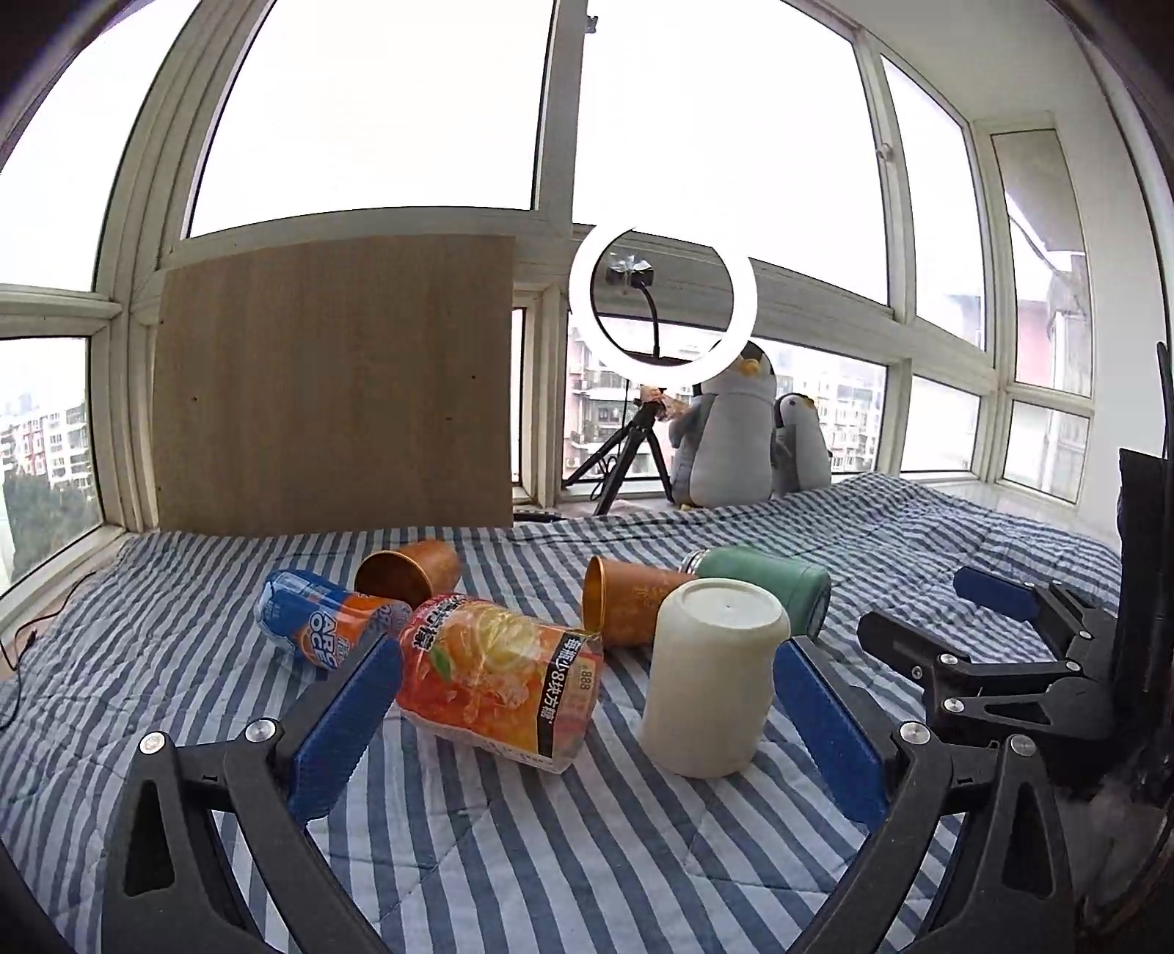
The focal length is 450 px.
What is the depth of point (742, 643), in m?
0.194
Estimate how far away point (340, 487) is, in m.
0.526
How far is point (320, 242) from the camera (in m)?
0.458
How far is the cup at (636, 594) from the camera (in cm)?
33.5
